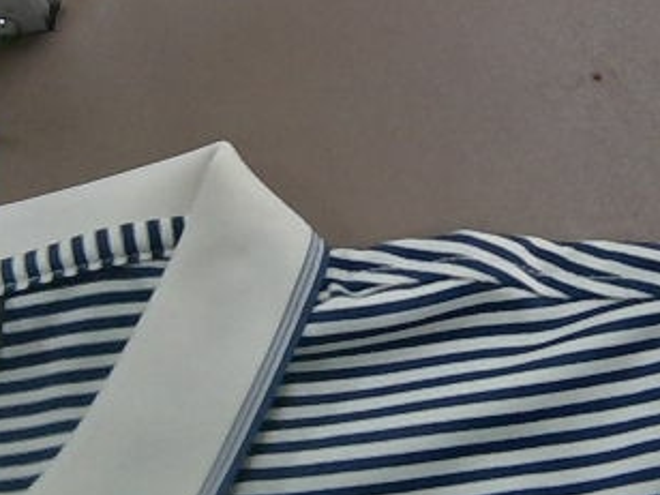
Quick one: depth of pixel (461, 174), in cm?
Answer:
27 cm
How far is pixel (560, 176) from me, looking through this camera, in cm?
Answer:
27 cm
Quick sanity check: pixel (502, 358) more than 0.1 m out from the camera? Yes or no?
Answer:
Yes
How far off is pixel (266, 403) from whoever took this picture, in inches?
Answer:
10 in
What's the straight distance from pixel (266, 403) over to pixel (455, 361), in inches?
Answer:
2 in
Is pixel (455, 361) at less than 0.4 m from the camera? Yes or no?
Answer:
Yes
